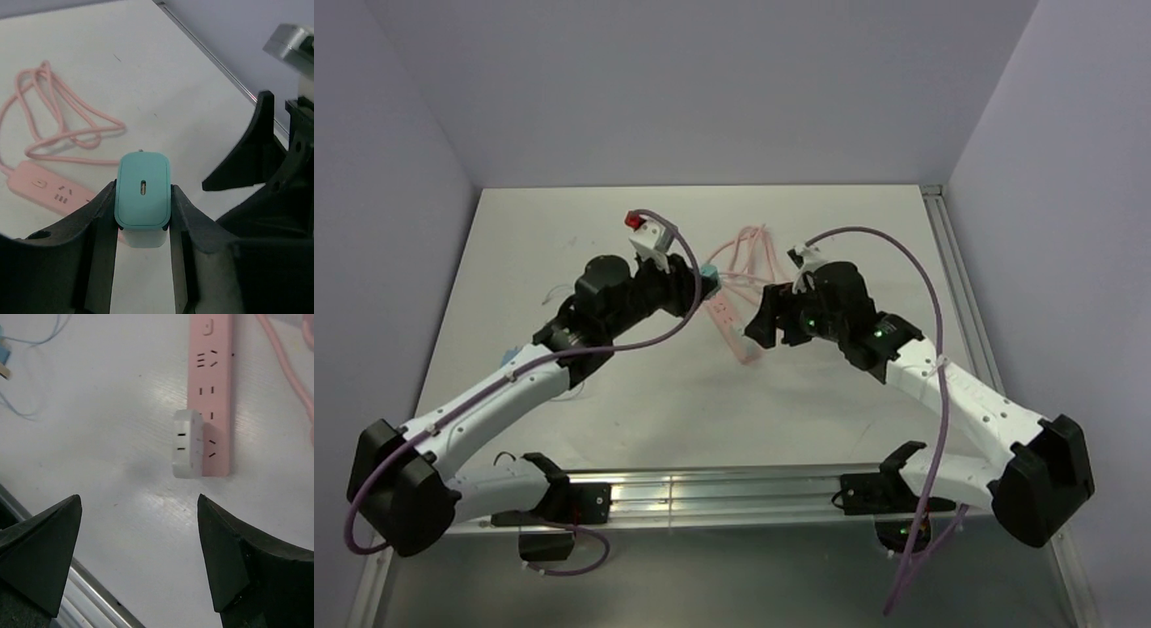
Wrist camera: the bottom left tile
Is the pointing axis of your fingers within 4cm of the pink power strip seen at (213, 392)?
No.
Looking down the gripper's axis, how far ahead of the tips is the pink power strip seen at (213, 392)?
16cm.
